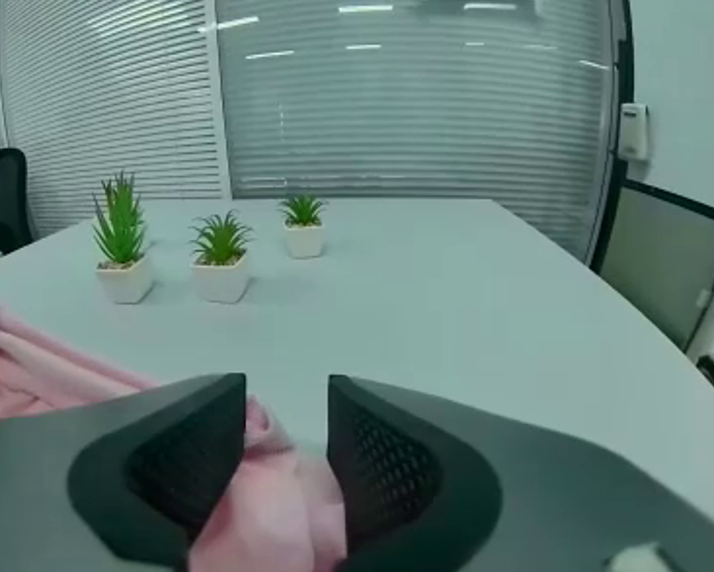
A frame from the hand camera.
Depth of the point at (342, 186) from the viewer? It's roughly 0.740 m from the lens.
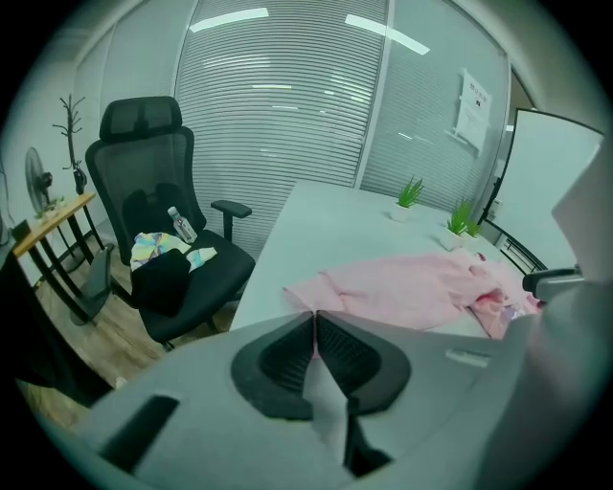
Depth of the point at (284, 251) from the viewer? It's roughly 0.202 m from the lens.
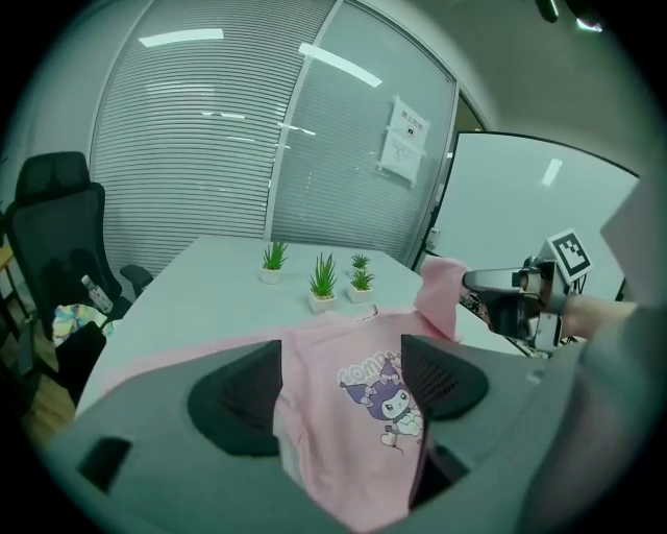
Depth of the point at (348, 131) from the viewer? It's roughly 0.664 m from the lens.
